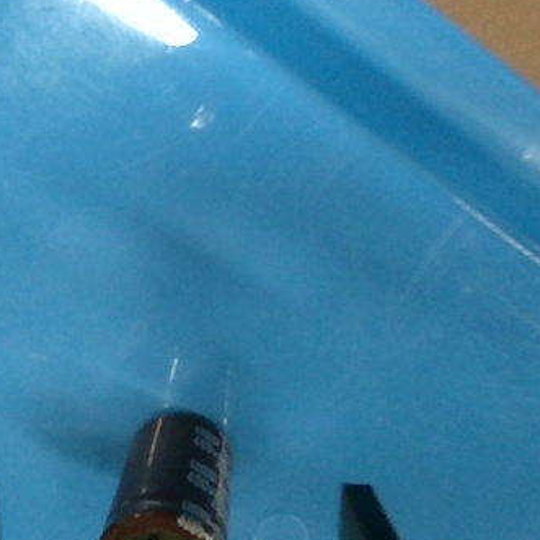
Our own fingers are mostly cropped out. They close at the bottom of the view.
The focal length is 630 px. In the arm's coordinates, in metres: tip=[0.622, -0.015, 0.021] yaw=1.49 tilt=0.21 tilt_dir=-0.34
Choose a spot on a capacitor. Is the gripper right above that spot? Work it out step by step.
Capacitor: pixel (172, 506)
Going straight down, the gripper lands at: (167, 523)
Gap right in the image ≈ 0.004 m
Gap up in the image ≈ 0.016 m
Image right, in the arm's axes = (cos(yaw), sin(yaw)) = (cos(1.49), sin(1.49)) = (0.081, 0.997)
Image up, in the arm's axes = (-sin(yaw), cos(yaw)) = (-0.997, 0.081)
Move = gap right × image right + gap up × image up = 0.004 × (0.081, 0.997) + 0.016 × (-0.997, 0.081) = (-0.016, 0.005) m
Target = tip + move = (0.622, -0.015) + (-0.016, 0.005) = (0.606, -0.010) m
Length of the move = √((-0.016)² + 0.005²) = 0.017 m
Lined up (within 0.02 m)? 0.017 < 0.02, so yes
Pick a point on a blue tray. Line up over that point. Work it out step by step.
Blue tray: pixel (172, 131)
Going straight down, the gripper lands at: (167, 523)
Gap right in the image ≈ 0.002 m
Gap up in the image ≈ 0.097 m
Image right, in the arm's axes = (cos(yaw), sin(yaw)) = (cos(1.49), sin(1.49)) = (0.081, 0.997)
Image up, in the arm's axes = (-sin(yaw), cos(yaw)) = (-0.997, 0.081)
Move = gap right × image right + gap up × image up = 0.002 × (0.081, 0.997) + 0.097 × (-0.997, 0.081) = (-0.097, 0.010) m
Target = tip + move = (0.622, -0.015) + (-0.097, 0.010) = (0.525, -0.005) m
Length of the move = √((-0.097)² + 0.010²) = 0.098 m
Lined up before the move (within 0.02 m)? 0.098 ≥ 0.02, so no
